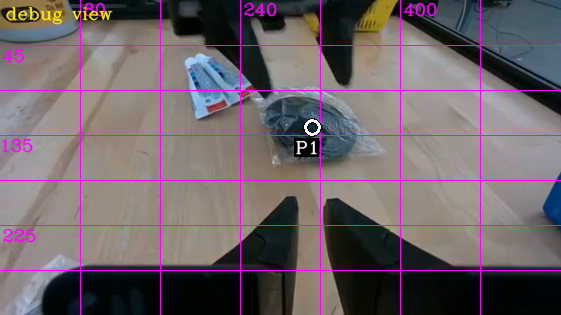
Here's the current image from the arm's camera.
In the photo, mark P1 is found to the right of the gripper.
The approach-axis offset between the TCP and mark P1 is 152 millimeters.
